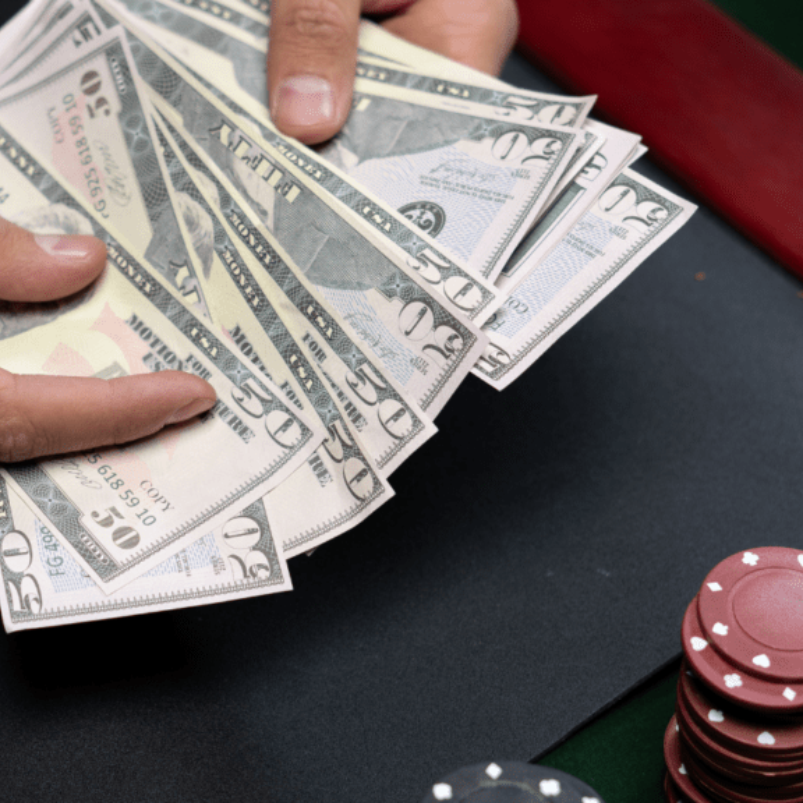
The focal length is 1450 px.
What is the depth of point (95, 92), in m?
0.466
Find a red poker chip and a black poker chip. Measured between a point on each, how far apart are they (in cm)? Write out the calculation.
Red poker chip: at (784, 615), depth ~ 34.6 cm
Black poker chip: at (510, 785), depth ~ 30.9 cm
Offset in the image plane ~ 7.9 cm
Depth offset = 34.6 - 30.9 = 3.7 cm
Distance = sqrt(offset in the image plane**2 + depth offset**2) = sqrt(7.9**2 + 3.7**2) = 8.7 cm
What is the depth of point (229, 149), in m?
0.453
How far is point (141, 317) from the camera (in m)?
0.435
